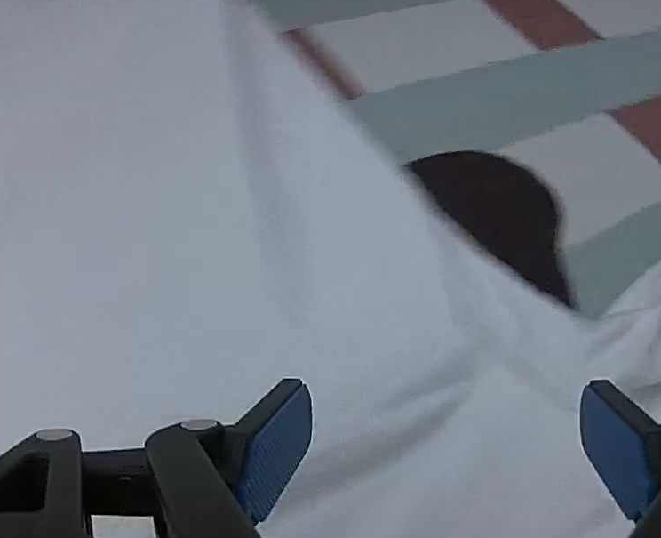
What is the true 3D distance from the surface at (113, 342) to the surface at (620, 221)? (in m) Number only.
0.250

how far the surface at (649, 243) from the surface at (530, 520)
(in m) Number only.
0.170

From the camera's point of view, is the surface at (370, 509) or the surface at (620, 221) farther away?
surface at (620, 221)

